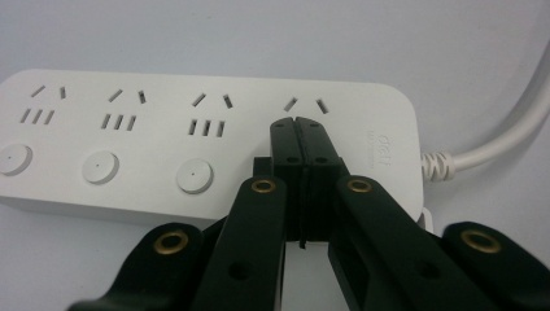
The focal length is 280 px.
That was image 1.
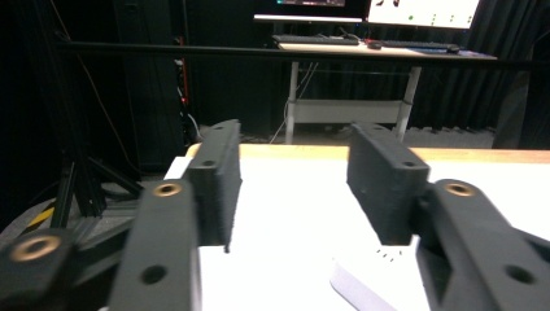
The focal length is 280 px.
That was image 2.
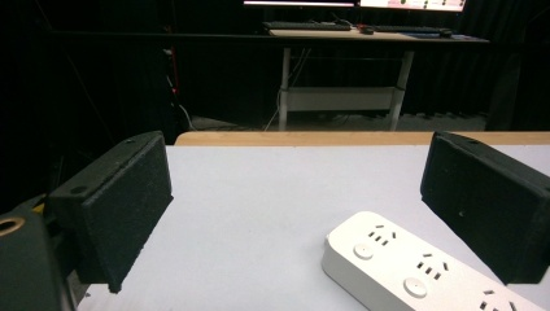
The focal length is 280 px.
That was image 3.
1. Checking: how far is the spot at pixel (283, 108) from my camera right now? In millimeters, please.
1812
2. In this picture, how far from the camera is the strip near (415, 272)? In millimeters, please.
210
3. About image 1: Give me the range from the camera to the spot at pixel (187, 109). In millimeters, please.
130
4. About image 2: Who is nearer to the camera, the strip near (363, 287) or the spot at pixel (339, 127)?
strip near (363, 287)
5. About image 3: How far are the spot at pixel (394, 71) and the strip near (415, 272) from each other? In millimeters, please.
2403
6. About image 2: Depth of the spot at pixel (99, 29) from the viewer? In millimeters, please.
1139
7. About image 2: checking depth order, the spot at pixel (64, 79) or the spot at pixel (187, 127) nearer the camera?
spot at pixel (64, 79)
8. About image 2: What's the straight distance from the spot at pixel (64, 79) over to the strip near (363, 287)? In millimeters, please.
1308
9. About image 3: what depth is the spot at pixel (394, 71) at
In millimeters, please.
2306
